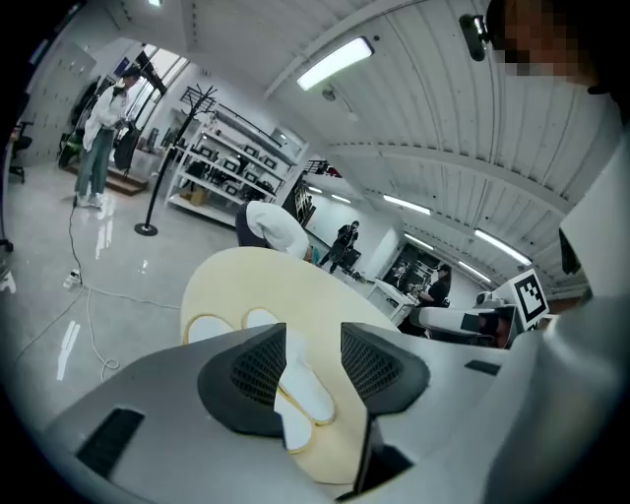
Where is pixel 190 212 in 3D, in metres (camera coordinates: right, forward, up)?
(-2.560, 2.411, 0.786)

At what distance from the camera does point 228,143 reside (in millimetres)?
2059

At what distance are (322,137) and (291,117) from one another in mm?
926

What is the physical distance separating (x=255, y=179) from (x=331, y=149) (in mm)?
2165

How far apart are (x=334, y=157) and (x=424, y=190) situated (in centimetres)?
253.9

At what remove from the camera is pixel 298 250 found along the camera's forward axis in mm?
1187

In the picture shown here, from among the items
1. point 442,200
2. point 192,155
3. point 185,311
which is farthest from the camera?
point 442,200

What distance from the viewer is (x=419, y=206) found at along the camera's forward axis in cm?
284.6

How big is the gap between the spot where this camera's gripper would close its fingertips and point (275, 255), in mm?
751

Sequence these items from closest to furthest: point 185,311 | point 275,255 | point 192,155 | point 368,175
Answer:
point 185,311
point 275,255
point 192,155
point 368,175

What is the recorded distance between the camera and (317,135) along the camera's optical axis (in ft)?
10.559

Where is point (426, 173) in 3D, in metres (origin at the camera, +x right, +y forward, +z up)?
(2.137, 2.332, 1.517)

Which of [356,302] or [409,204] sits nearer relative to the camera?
[356,302]

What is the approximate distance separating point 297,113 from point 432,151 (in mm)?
2964

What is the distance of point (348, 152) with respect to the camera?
9.861ft

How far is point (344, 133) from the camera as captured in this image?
2.711 m

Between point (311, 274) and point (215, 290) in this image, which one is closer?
point (215, 290)

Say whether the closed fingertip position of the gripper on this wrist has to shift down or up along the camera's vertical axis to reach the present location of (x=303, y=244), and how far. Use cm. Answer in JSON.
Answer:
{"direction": "up", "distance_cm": 10.7}

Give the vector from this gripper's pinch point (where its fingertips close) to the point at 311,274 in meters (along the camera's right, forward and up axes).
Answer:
(-0.044, 0.781, -0.087)

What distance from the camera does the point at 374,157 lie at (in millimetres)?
2929

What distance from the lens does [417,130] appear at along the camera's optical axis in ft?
5.172

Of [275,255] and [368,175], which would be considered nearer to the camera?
[275,255]

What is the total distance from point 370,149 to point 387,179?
125.5 centimetres

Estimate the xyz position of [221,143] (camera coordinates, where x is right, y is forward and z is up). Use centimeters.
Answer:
(-173.5, 207.2, 196.4)

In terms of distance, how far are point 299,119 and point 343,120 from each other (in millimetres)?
1194

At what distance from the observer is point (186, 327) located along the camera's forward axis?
20.1 cm

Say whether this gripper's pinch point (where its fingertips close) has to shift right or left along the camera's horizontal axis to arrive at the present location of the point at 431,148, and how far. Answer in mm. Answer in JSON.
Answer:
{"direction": "right", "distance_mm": 1773}
